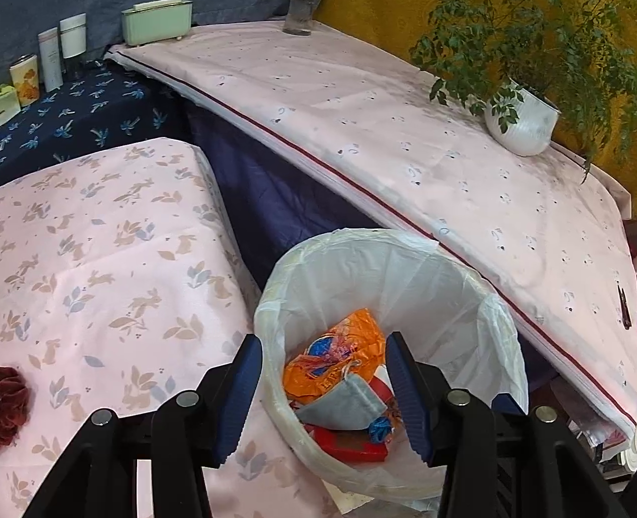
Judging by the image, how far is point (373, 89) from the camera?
541 millimetres

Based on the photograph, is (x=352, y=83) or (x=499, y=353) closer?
(x=499, y=353)

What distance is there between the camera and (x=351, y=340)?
39.3 cm

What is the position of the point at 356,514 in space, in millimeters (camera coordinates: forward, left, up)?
(397, -65, -446)

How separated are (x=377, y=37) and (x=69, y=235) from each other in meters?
1.05

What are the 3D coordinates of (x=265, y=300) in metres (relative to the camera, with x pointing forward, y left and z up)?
(0.236, 0.041, -0.032)

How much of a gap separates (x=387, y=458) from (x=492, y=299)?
226mm

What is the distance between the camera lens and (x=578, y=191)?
1.712ft

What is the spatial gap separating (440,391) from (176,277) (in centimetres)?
23.2

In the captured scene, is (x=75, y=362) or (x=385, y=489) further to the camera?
(x=75, y=362)

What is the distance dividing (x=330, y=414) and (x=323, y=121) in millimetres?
364

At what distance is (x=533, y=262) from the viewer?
30.8cm

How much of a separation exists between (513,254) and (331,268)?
214 millimetres

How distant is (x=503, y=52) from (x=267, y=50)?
0.53 m

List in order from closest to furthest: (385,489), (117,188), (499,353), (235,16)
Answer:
(385,489), (499,353), (117,188), (235,16)

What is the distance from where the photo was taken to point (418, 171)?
1.192 feet

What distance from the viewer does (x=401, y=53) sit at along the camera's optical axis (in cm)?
82.0

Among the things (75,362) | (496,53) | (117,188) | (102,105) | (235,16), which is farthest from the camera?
(235,16)

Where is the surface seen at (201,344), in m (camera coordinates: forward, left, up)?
(0.217, 0.089, -0.065)

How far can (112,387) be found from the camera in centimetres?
18.0

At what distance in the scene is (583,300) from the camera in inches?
11.43

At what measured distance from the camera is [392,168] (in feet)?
1.14

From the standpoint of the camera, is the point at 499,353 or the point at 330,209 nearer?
the point at 499,353
